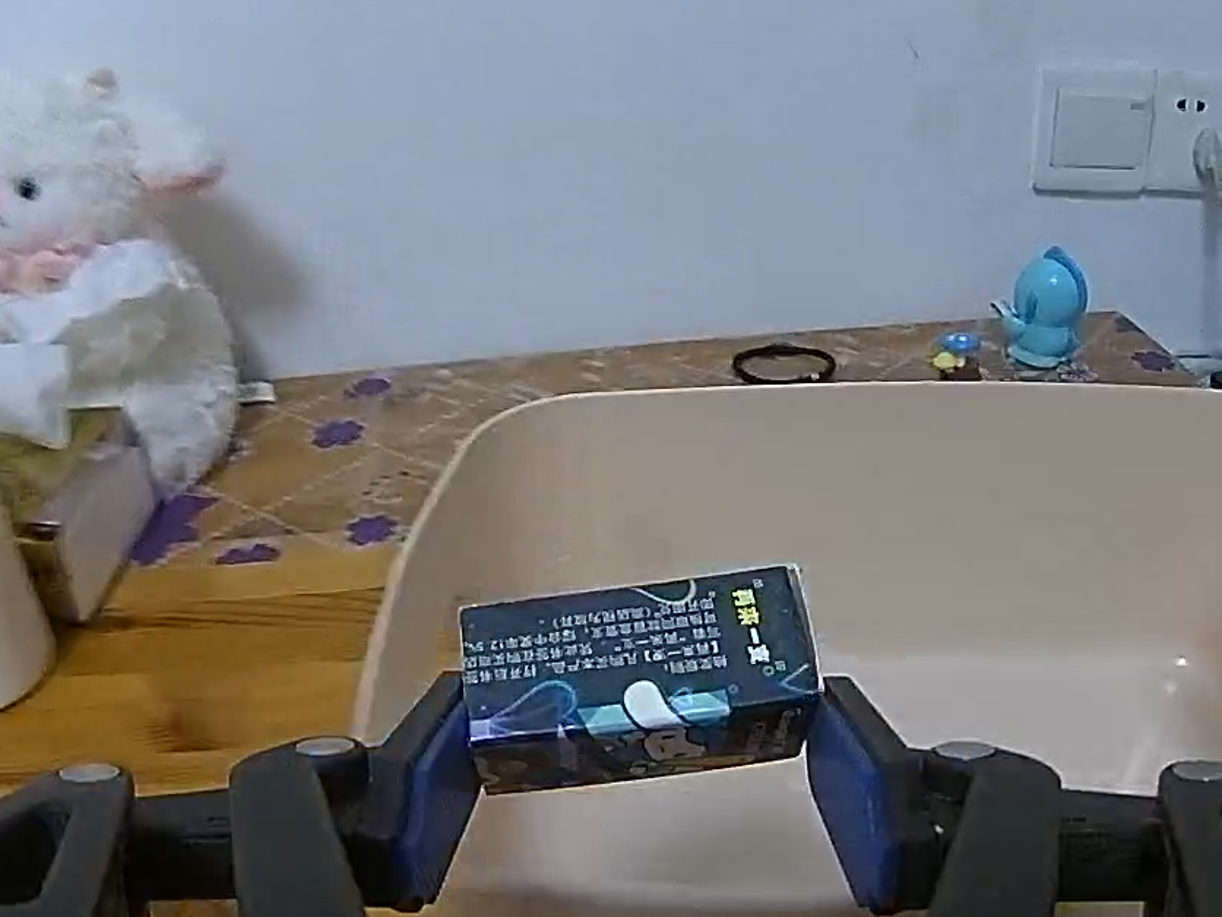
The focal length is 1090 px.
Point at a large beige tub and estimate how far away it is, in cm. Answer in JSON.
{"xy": [1105, 582], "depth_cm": 38.5}
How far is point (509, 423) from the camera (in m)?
0.351
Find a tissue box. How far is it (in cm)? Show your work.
Location: (676, 674)
Endpoints: (464, 703), (814, 658)
Size in the image = √((814 − 464)² + (703 − 658)²) = 353 px
True size ≈ 4.7 cm
Distance from the camera = focal length × true size / size in the image = 1090 × 4.7 / 353 = 14.5 cm
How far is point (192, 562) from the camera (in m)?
0.488
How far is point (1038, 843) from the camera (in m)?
0.082
